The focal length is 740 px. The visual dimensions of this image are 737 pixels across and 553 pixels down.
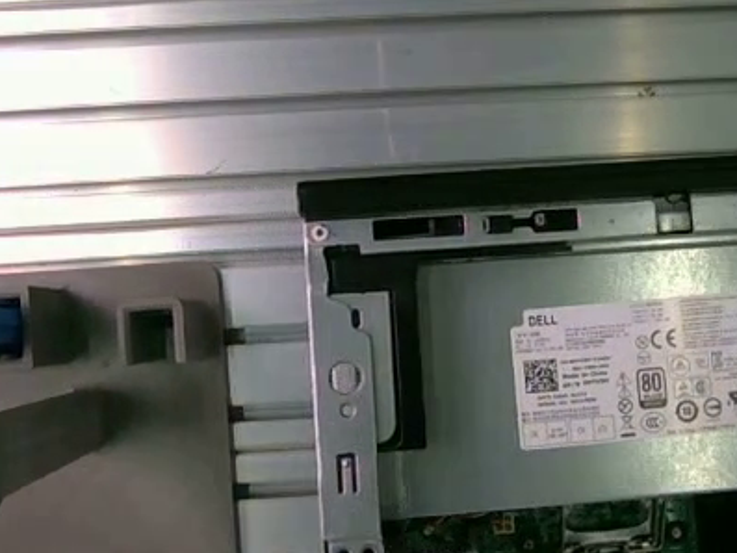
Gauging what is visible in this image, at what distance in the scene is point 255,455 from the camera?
37.5 centimetres

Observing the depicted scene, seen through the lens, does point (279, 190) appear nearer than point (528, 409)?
No

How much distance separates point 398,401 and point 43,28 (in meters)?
0.298

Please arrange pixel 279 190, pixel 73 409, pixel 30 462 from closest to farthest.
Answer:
1. pixel 30 462
2. pixel 73 409
3. pixel 279 190

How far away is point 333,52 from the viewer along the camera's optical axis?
38.5cm

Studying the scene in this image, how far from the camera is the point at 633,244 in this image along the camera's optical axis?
22.0 centimetres

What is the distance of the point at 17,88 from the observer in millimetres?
382

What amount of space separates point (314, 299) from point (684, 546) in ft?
0.858

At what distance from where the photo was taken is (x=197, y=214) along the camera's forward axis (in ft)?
1.247

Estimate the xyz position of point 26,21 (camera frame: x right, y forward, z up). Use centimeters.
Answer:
(-17.8, 38.3, 13.3)

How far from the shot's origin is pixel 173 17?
15.12 inches

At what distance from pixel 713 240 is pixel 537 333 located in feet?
0.200

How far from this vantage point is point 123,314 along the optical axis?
1.091 ft

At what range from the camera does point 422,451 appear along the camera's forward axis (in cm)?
21.9

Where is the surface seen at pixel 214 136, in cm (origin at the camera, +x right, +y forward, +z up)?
(-8.0, 38.2, 7.2)

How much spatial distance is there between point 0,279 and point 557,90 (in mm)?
303

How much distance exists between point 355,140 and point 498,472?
0.700ft

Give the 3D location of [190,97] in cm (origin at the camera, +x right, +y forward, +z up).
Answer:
(-9.2, 38.3, 9.3)

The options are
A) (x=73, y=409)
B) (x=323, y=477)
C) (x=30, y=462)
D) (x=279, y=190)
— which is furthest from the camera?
(x=279, y=190)

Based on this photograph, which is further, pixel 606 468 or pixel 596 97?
pixel 596 97

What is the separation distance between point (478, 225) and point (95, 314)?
234 mm

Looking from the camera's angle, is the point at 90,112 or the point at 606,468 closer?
the point at 606,468

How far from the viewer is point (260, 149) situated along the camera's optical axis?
38.2 centimetres
